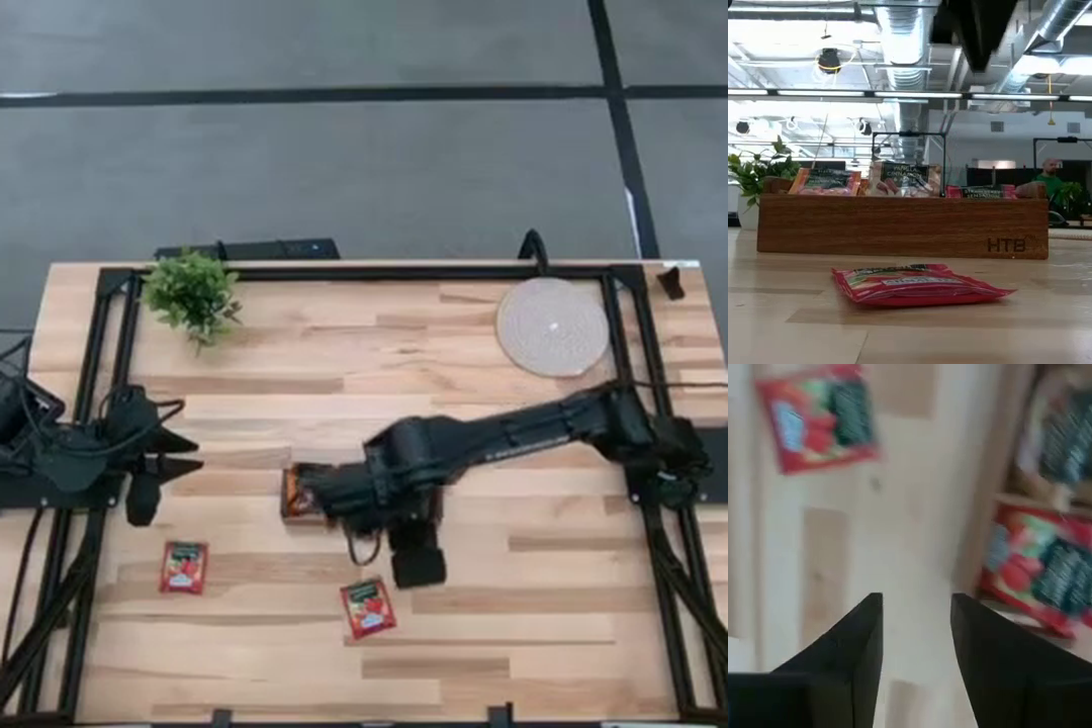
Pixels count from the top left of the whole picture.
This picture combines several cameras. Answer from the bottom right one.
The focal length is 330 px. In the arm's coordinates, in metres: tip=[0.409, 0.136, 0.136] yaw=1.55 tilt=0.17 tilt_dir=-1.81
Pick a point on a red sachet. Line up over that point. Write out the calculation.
Red sachet: pixel (1058, 566)
Spot straight below the gripper: (932, 512)
Offset right in the image ≈ 0.075 m
Offset up in the image ≈ -0.017 m
Image right, in the arm's axes = (cos(yaw), sin(yaw)) = (cos(1.55), sin(1.55)) = (0.021, 1.000)
Image up, in the arm's axes = (-sin(yaw), cos(yaw)) = (-1.000, 0.021)
Move = offset right * image right + offset up * image up = 0.075 * (0.021, 1.000) + (-0.017) * (-1.000, 0.021) = (0.019, 0.075) m
Goal = tip + move = (0.409, 0.136) + (0.019, 0.075) = (0.428, 0.211) m
Distance to move = sqrt(0.019^2 + 0.075^2) = 0.077 m
Lined up to begin with (within 0.02 m)? 0.077 >= 0.02, so no
